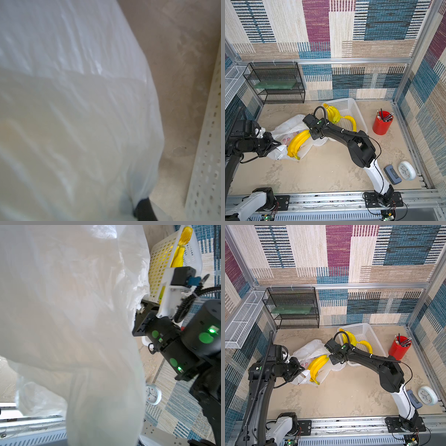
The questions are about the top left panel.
(1) please estimate depth for pixel (x=203, y=58)
Solution: 161 millimetres
(2) Q: distance between pixel (x=207, y=64) and pixel (x=203, y=58)?
Solution: 11 millimetres
(3) Which one is closer to the lens, pixel (x=197, y=200) or pixel (x=217, y=35), in this image?
Solution: Pixel (x=197, y=200)
(4) What is the direct line distance between pixel (x=217, y=35) and pixel (x=197, y=200)?
Solution: 216 millimetres
